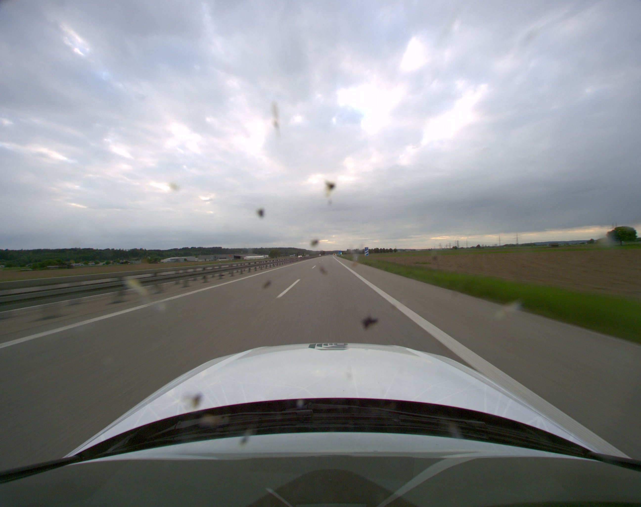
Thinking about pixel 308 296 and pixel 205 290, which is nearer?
pixel 308 296

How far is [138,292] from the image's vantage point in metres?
11.8

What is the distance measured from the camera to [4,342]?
14.4 ft

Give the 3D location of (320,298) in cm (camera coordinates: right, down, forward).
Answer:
(-14, 159, 831)

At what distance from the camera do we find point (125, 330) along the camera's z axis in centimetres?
501

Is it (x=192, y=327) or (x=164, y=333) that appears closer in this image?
(x=164, y=333)

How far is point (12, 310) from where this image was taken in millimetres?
5373

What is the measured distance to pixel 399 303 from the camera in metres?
7.23

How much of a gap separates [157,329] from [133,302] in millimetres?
4422

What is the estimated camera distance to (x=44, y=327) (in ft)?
17.5

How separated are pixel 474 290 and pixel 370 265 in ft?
72.2

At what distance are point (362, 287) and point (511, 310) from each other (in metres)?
5.66

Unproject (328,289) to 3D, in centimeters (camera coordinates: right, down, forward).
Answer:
(15, 160, 1047)

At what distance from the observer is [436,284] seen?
447 inches

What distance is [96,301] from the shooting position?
983cm

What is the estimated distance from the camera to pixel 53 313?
737cm

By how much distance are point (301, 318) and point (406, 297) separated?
429 cm

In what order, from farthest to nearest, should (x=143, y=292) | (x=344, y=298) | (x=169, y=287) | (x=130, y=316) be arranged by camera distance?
1. (x=169, y=287)
2. (x=143, y=292)
3. (x=344, y=298)
4. (x=130, y=316)

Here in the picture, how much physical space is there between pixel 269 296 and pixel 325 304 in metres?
2.54

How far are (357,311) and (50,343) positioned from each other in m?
6.14

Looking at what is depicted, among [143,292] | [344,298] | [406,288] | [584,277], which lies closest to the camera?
[344,298]

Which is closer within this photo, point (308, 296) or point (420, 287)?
point (308, 296)

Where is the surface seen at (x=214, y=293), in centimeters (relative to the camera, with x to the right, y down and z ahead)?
(-447, 167, 967)
